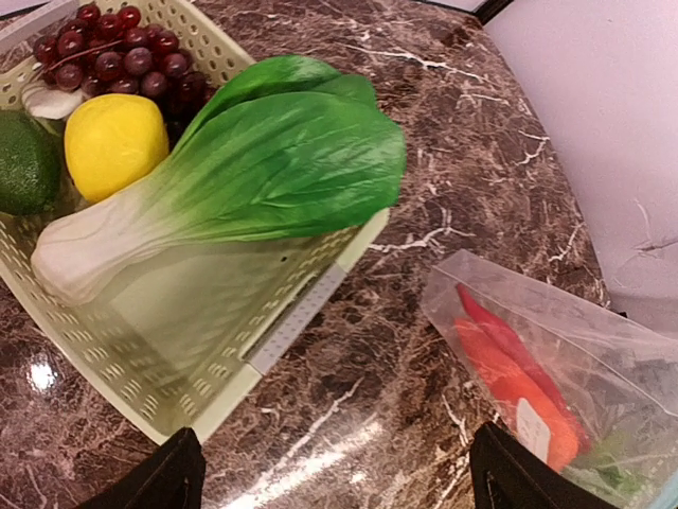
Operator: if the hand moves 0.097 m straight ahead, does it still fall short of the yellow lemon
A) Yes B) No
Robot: A) Yes
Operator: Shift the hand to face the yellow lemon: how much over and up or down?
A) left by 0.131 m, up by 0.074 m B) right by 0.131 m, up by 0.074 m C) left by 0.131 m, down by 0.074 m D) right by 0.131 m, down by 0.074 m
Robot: A) left by 0.131 m, up by 0.074 m
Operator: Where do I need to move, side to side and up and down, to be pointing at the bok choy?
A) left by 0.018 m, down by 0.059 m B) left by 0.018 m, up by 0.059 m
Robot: B) left by 0.018 m, up by 0.059 m
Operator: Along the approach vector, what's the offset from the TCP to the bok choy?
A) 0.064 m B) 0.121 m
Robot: B) 0.121 m
